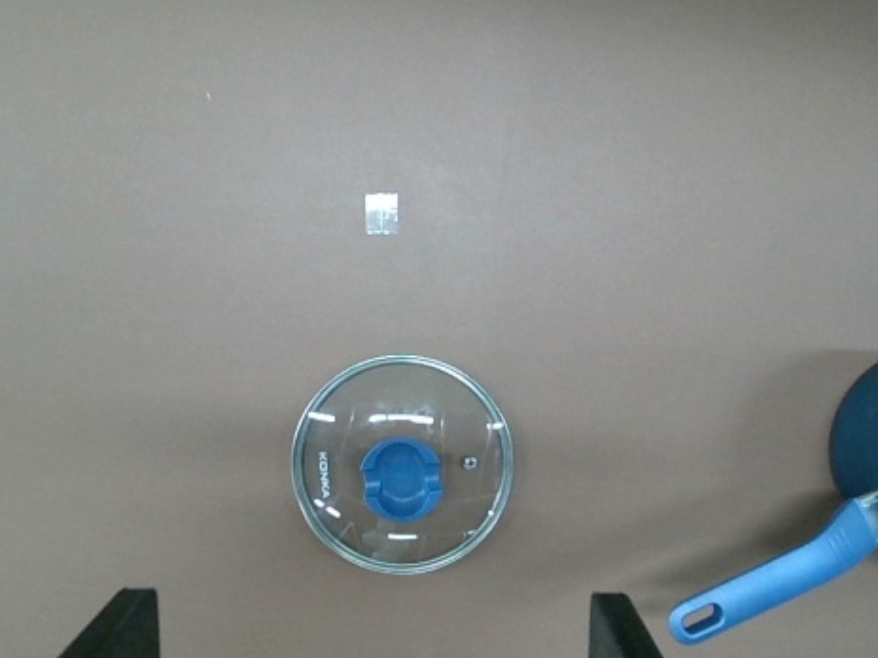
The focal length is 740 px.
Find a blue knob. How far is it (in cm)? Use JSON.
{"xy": [403, 486], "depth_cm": 54.3}
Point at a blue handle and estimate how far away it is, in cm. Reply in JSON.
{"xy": [854, 534], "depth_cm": 49.4}
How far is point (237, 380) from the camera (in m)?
0.57
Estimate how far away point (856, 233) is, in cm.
56.4
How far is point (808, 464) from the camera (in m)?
0.57
